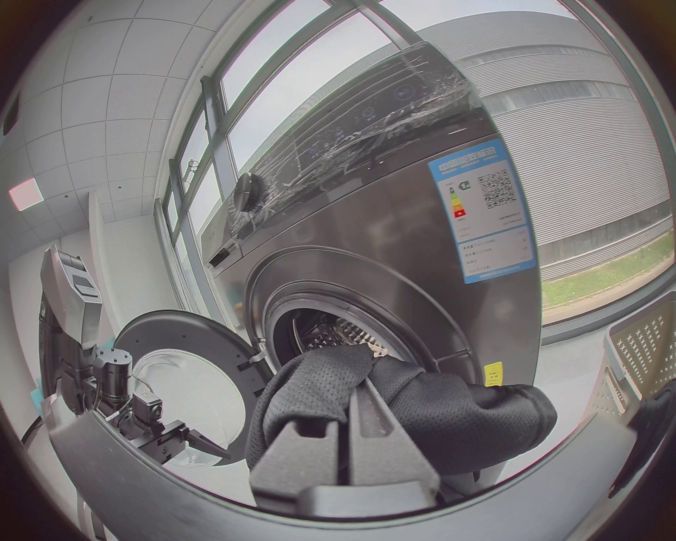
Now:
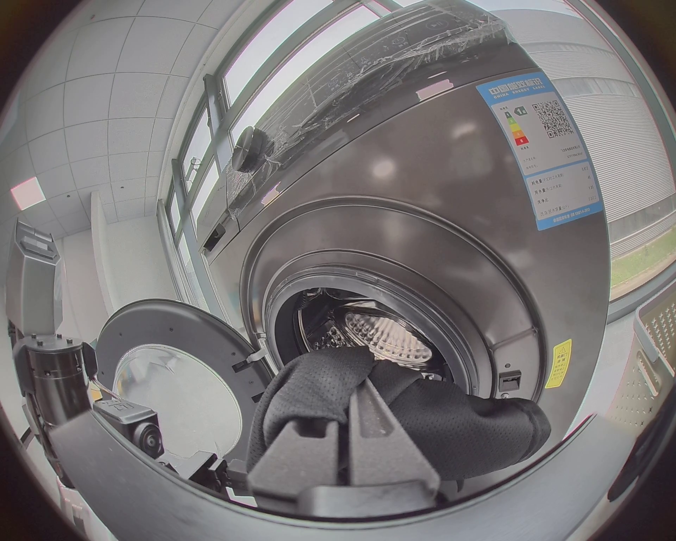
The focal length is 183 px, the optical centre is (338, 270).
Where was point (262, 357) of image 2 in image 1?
[262, 358]
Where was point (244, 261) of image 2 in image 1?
[247, 280]
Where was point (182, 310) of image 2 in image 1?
[193, 320]
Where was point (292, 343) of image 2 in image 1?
[287, 347]
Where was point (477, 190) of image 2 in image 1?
[418, 252]
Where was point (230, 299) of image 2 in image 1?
[232, 308]
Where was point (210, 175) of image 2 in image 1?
[207, 177]
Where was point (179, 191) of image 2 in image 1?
[176, 192]
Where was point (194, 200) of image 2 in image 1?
[192, 200]
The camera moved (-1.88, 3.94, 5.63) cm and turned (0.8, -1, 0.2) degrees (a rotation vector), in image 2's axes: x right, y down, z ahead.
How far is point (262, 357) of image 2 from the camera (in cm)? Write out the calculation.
In image 1: (262, 358)
Lens distortion: too large to triangulate
Depth by eye ~ 33.5 cm
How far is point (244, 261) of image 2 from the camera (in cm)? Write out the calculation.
In image 1: (247, 280)
Lens distortion: too large to triangulate
Depth by eye ~ 26.8 cm
